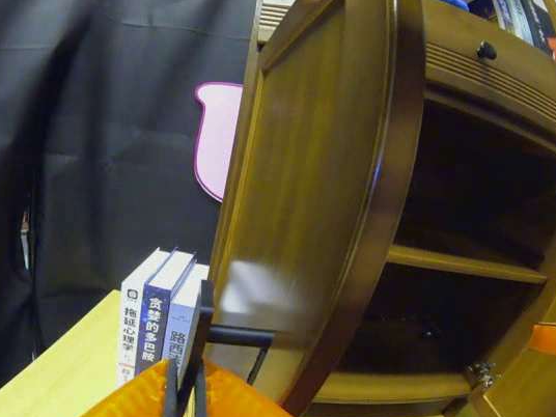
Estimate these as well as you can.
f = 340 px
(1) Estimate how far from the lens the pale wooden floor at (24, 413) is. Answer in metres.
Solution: approximately 0.287 m
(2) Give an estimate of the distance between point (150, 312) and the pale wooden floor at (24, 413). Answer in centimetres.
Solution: approximately 28.8 cm
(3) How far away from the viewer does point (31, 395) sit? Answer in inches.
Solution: approximately 12.9 in
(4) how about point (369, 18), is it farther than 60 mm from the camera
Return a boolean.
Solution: true
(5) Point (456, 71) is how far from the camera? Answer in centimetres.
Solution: approximately 31.2 cm
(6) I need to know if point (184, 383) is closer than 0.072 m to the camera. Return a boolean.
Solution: false
